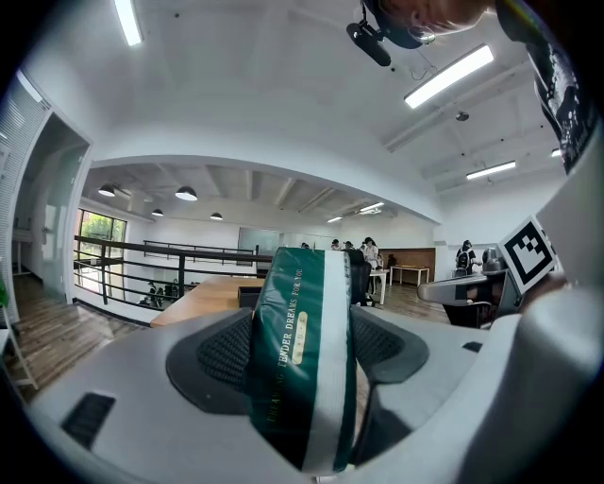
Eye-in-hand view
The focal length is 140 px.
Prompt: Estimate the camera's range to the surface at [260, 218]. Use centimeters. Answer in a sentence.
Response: The range from the camera to the surface at [260, 218] is 656.1 cm.

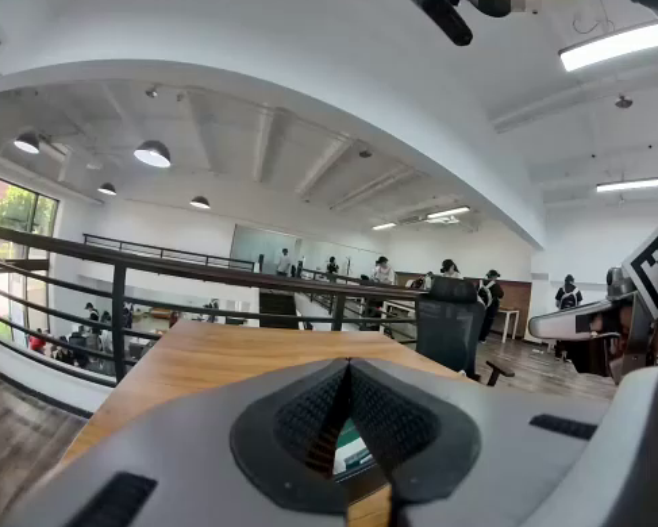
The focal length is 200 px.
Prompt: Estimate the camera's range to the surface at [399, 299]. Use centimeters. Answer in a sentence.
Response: The range from the camera to the surface at [399, 299] is 145.1 cm.

